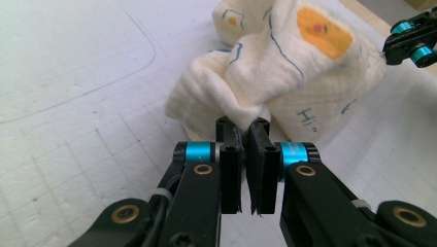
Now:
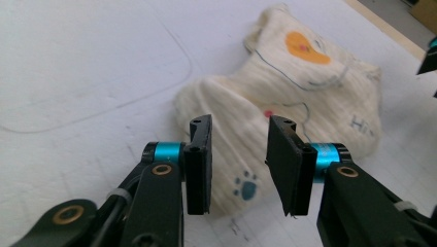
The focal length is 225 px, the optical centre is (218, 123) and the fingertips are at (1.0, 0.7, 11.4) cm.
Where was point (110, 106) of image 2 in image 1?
[76, 94]
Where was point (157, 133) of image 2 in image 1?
[123, 116]
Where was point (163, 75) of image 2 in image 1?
[127, 62]
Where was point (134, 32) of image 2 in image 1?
[96, 21]
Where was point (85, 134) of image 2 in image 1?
[52, 121]
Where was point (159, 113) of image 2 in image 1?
[124, 98]
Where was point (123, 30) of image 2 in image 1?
[84, 19]
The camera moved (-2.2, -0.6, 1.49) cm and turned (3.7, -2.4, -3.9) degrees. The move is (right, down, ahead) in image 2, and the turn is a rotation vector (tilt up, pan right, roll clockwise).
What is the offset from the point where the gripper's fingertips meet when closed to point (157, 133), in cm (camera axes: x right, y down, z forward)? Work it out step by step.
Same point in image 1: (123, 116)
Lens distortion: small
Without the rotation = (123, 116) rotated by (-3.7, 2.4, 3.9) degrees = (134, 125)
Shift in x = 134 - 157 = -23 px
Pixels from centre = 134 - 218 = -84 px
Depth = (focal length × move right - pixels from centre × move ahead) / shift = (225 × (-2.2) - (-84) × 1.49) / (-23) = (-495 - (-125.16)) / (-23) = -369.84 / (-23) = 16.1 cm
Right of the camera = (x - centre x) × depth / focal length = (157 - 218) × 16.1 / 225 = -4.4 cm
Down from the camera = (y - centre y) × depth / focal length = (133 - 123) × 16.1 / 225 = 0.7 cm
Offset = (right, down, depth) - fingertips = (-4.4, 0.7, 16.1) - (1.0, 0.7, 11.4) = (-5.4, 0.0, 4.7) cm
Between the fingers? no
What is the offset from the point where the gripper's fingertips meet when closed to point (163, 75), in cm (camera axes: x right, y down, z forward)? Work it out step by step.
Same point in image 1: (127, 62)
Lens distortion: small
Without the rotation = (127, 62) rotated by (-3.7, 2.4, 3.9) degrees = (143, 73)
Shift in x = 143 - 163 = -20 px
Pixels from centre = 143 - 218 = -75 px
Depth = (focal length × move right - pixels from centre × move ahead) / shift = (225 × (-2.2) - (-75) × 1.49) / (-20) = (-495 - (-111.75)) / (-20) = -383.25 / (-20) = 19.2 cm
Right of the camera = (x - centre x) × depth / focal length = (163 - 218) × 19.2 / 225 = -4.7 cm
Down from the camera = (y - centre y) × depth / focal length = (75 - 123) × 19.2 / 225 = -4.1 cm
Offset = (right, down, depth) - fingertips = (-4.7, -4.1, 19.2) - (1.0, 0.7, 11.4) = (-5.7, -4.8, 7.8) cm
Between the fingers? no
